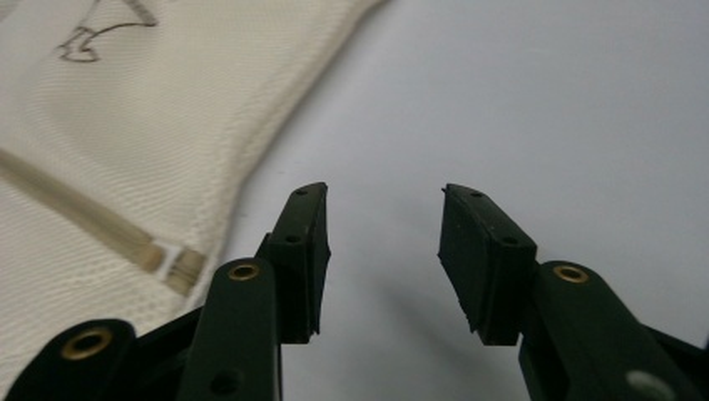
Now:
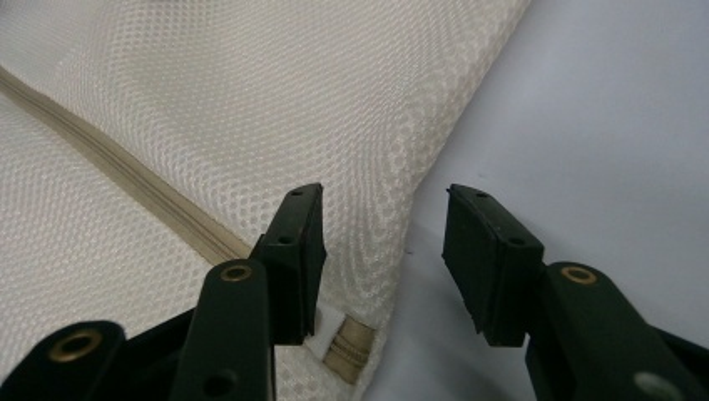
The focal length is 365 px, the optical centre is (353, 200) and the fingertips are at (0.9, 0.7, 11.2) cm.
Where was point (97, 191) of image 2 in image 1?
[6, 198]
